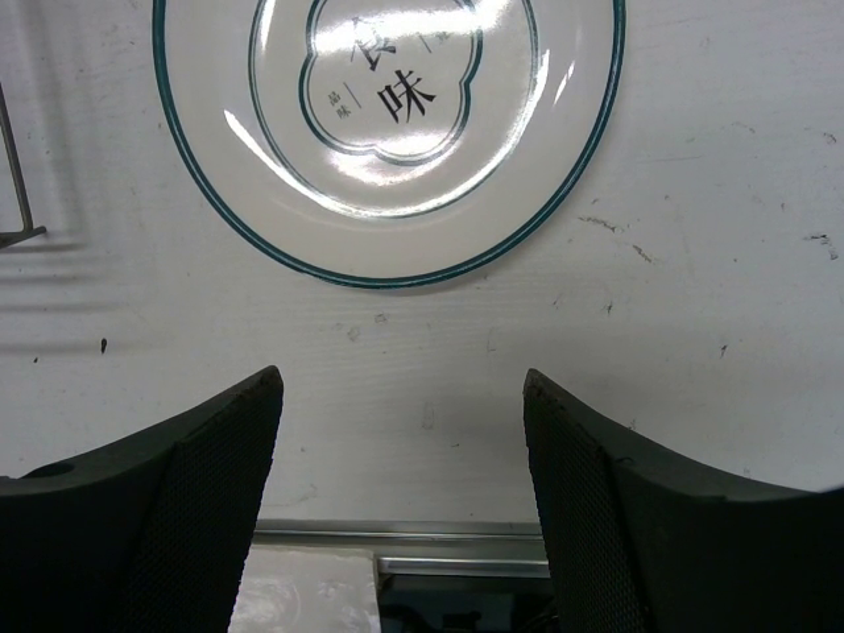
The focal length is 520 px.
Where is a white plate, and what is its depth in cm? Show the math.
Pixel: (385, 144)
Edges: (177, 143), (596, 143)
Apparent span = 596 - 177 = 419 px
Physical span: about 16.9 cm
Depth = focal length * physical span / apparent span = 520 * 16.9 / 419 = 21.0 cm
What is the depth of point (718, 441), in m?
0.226
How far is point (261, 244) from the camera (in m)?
0.218
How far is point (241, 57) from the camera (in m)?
0.210
